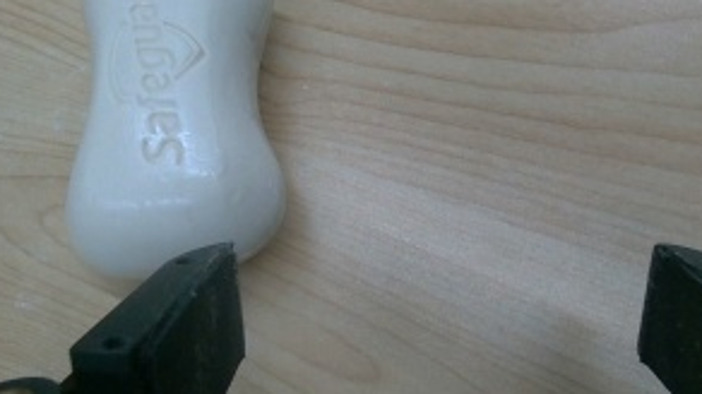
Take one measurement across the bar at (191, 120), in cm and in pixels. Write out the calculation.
Physical size: about 3.8 cm
Edge pixels: (87, 120), (260, 120)
Size in pixels = 260 - 87 = 173 px
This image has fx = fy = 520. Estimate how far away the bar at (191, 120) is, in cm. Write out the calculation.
Distance from the camera = focal length * physical size / size in pixels = 520 * 3.8 / 173 = 11.4 cm
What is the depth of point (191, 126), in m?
0.114
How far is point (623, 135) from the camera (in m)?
0.138
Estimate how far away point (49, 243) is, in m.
0.141
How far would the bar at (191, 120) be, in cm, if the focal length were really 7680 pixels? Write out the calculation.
Distance from the camera = focal length * physical size / size in pixels = 7680 * 3.8 / 173 = 168.7 cm
